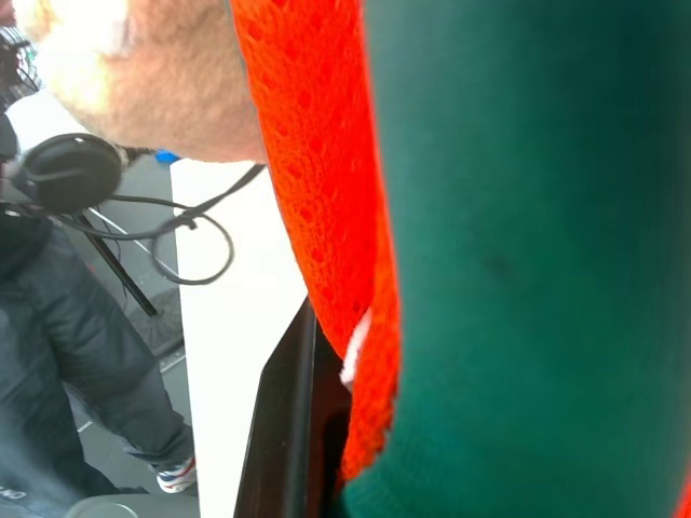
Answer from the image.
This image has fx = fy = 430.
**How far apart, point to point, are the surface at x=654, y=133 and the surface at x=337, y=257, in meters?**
0.043 metres

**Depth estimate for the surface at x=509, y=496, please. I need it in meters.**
0.053 metres

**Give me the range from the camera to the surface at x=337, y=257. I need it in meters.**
0.066 metres

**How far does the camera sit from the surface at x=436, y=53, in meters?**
0.049 metres

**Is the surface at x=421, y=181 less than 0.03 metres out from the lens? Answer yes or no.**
no

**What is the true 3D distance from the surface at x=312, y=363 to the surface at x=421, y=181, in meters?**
0.032 metres

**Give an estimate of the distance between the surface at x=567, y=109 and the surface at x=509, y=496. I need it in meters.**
0.047 metres

